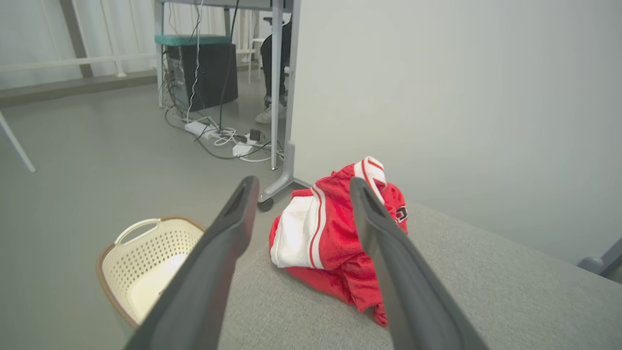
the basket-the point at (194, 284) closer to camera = The point at (194, 284)
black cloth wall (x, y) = Not visible
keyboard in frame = False
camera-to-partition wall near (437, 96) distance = 0.645 m
